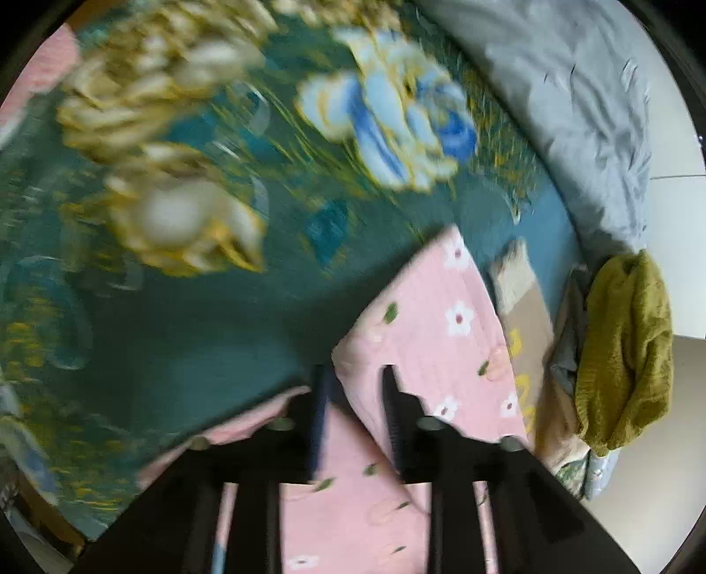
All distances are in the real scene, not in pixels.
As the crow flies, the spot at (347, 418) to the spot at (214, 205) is 17.6 centimeters.
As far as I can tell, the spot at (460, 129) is 21.8 centimeters from the camera.
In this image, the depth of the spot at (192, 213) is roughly 14.9 centimeters.
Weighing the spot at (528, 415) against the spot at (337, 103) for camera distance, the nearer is the spot at (337, 103).
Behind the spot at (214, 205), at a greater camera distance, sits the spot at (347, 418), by 3.3 centimeters.
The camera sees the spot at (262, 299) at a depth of 16.8 centimeters.
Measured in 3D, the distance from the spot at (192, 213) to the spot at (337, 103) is 14.1 centimeters.
